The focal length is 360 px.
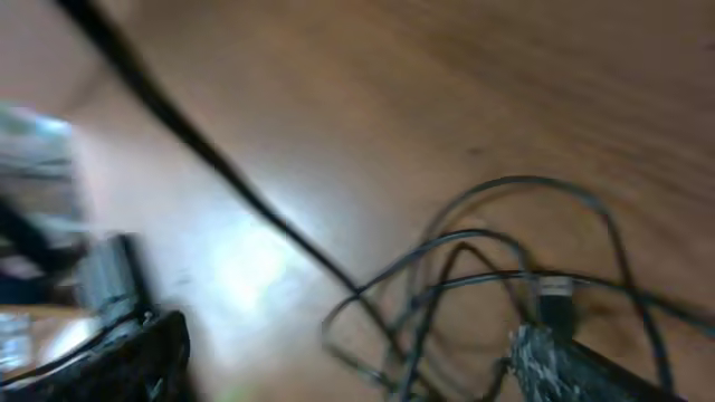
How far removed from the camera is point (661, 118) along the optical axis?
6.70 inches

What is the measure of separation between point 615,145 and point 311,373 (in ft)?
0.697

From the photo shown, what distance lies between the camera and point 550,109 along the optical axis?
7.75 inches

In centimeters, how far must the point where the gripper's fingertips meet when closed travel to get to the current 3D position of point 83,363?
5.7

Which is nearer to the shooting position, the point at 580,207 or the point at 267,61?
the point at 580,207

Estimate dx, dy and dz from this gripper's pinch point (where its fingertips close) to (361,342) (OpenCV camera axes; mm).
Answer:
(4, 50, 121)

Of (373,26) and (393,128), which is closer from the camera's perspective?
(393,128)

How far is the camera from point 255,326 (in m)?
0.259

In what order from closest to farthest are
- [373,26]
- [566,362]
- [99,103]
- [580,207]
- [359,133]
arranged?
1. [566,362]
2. [580,207]
3. [359,133]
4. [373,26]
5. [99,103]

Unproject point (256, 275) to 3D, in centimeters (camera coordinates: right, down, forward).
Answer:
(-7.3, 5.7, 27.2)

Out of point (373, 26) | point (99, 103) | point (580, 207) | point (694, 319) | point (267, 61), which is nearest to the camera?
point (694, 319)

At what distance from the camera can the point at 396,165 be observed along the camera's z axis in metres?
0.237

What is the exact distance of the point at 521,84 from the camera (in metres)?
0.209

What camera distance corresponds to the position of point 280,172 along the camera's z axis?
0.947 ft

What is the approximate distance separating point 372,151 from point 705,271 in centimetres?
17.8

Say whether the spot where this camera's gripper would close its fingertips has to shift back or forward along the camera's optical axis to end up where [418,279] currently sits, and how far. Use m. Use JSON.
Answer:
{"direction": "forward", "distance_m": 0.114}

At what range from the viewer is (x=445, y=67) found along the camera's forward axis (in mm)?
238

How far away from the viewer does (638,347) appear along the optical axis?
0.499 ft

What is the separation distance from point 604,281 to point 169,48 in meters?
0.499

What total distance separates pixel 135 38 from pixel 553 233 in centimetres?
58.0

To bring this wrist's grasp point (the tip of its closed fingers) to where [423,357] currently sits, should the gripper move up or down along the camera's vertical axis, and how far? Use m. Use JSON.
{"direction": "down", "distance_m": 0.051}

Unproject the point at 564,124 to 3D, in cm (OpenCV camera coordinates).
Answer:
(11.2, -4.0, 19.1)

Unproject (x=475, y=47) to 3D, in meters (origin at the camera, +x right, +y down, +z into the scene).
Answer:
(0.078, -0.098, 0.231)

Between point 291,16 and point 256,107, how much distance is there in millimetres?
94

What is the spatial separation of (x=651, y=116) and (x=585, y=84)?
0.035 meters

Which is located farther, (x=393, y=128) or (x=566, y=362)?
(x=393, y=128)

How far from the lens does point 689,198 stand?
157 mm
